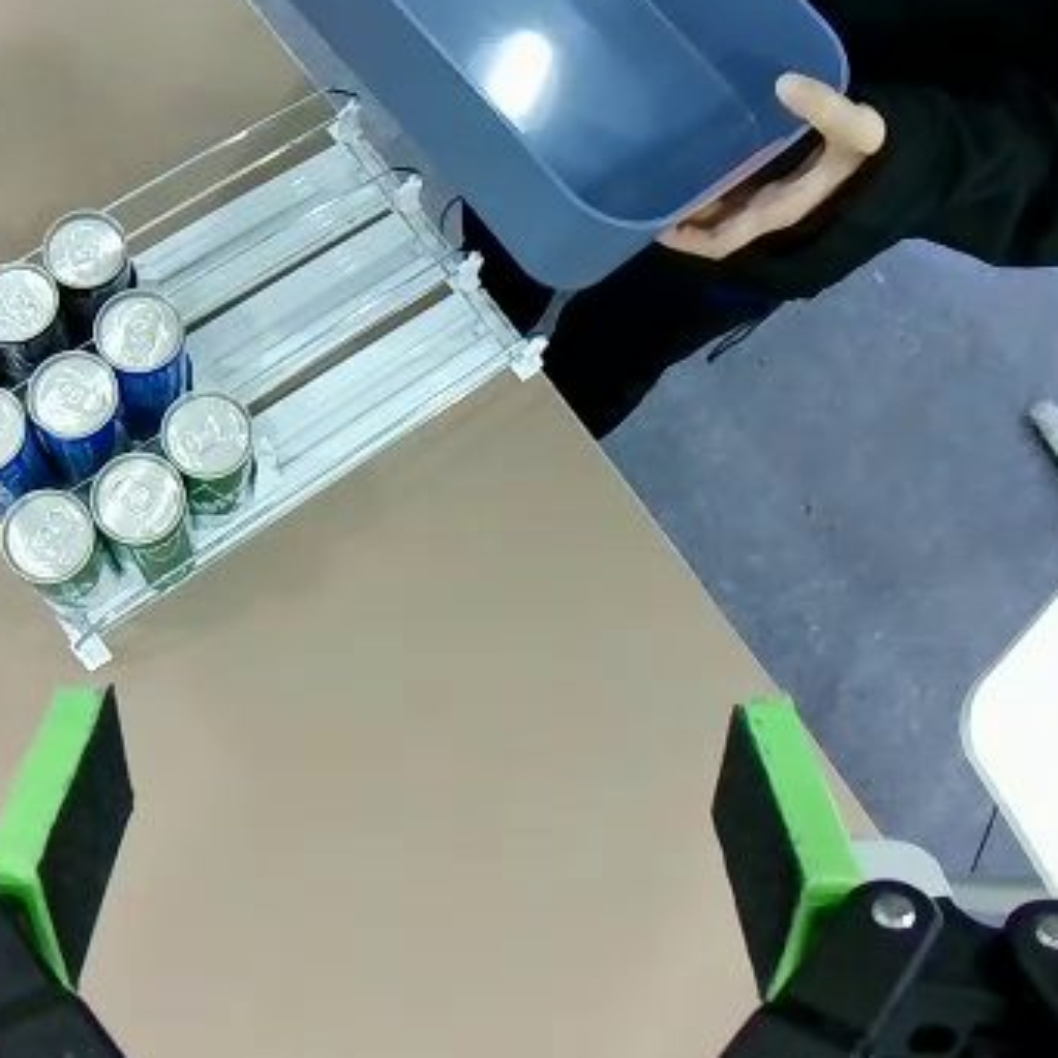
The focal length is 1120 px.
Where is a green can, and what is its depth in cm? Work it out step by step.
Position in the image: (138, 491)
Endpoints: (101, 525), (184, 515)
Apparent span = √((184 − 101)² + (525 − 515)²) = 84 px
Real span ≈ 4.6 cm
Depth = focal length × real span / apparent span = 1120 × 4.6 / 84 = 61.3 cm
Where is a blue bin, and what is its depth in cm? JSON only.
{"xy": [572, 32], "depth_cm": 61.2}
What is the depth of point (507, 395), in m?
0.79
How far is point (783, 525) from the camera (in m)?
1.79
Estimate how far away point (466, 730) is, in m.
0.72
